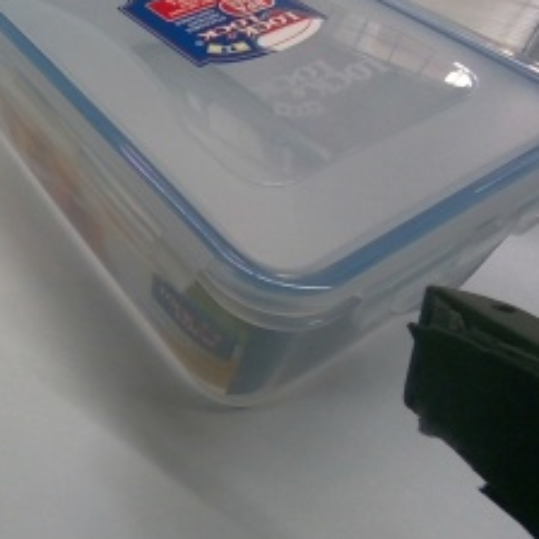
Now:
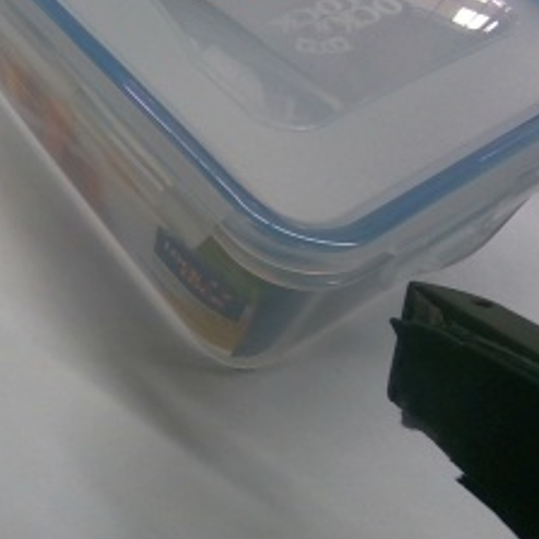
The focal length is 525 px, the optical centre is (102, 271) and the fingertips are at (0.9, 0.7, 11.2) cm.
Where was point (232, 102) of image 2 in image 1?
[216, 162]
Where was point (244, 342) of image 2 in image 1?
[236, 381]
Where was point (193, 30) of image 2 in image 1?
[185, 98]
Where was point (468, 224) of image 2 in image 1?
[432, 269]
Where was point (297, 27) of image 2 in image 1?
[275, 93]
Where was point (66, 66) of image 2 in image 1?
[69, 130]
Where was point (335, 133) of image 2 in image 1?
[306, 189]
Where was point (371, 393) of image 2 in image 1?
[362, 429]
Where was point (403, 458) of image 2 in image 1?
[392, 494]
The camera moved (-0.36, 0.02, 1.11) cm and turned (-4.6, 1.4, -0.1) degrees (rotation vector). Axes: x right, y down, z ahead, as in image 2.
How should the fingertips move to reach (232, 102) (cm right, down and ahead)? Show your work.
In image 1: (216, 162)
Lens distortion: small
Without the rotation = (216, 162) rotated by (4.6, -1.4, 0.1) degrees = (205, 118)
Parallax in x = 205 − 232 = -27 px
Pixels from centre = 205 − 102 = 103 px
Depth = (focal length × move right − pixels from centre × move ahead) ÷ parallax = (525 × (-0.36) − 103 × 1.11) ÷ (-27) = (-189 − 114.33) ÷ (-27) = -303.33 ÷ (-27) = 11.2 cm
Right of the camera = (x − centre x) × depth ÷ focal length = (232 − 102) × 11.2 ÷ 525 = 2.8 cm
Down from the camera = (y − centre y) × depth ÷ focal length = (102 − 271) × 11.2 ÷ 525 = -3.6 cm
From the fingertips = (right, down, depth) − fingertips = (2.8, -3.6, 11.2) − (0.9, 0.7, 11.2) = (1.9, -4.3, 0.0) cm
Would closing now pinch that exact spot? no
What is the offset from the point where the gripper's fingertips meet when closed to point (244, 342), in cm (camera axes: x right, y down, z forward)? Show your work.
In image 1: (236, 381)
Lens distortion: small
Without the rotation = (236, 381) rotated by (4.6, -1.4, 0.1) degrees = (221, 337)
Parallax in x = 221 − 244 = -23 px
Pixels from centre = 221 − 102 = 119 px
Depth = (focal length × move right − pixels from centre × move ahead) ÷ parallax = (525 × (-0.36) − 119 × 1.11) ÷ (-23) = (-189 − 132.09) ÷ (-23) = -321.09 ÷ (-23) = 14.0 cm
Right of the camera = (x − centre x) × depth ÷ focal length = (244 − 102) × 14.0 ÷ 525 = 3.8 cm
Down from the camera = (y − centre y) × depth ÷ focal length = (342 − 271) × 14.0 ÷ 525 = 1.9 cm
From the fingertips = (right, down, depth) − fingertips = (3.8, 1.9, 14.0) − (0.9, 0.7, 11.2) = (2.9, 1.2, 2.8) cm
Would closing now pinch that exact spot? no
